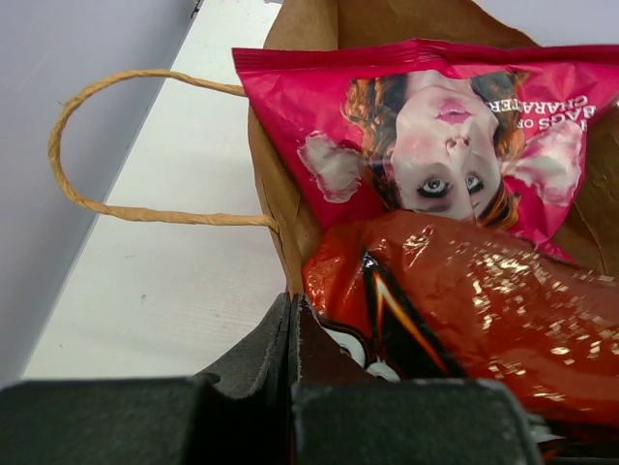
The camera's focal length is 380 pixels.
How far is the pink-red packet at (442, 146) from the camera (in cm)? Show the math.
True span ≈ 13.8 cm
Edge pixels: (273, 142), (585, 151)
Apparent span = √((585 - 273)² + (151 - 142)²) = 312 px
Depth = focal length × true span / apparent span = 380 × 13.8 / 312 = 16.8 cm
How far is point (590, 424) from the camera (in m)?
0.118
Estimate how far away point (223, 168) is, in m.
0.447
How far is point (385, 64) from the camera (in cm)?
16.7
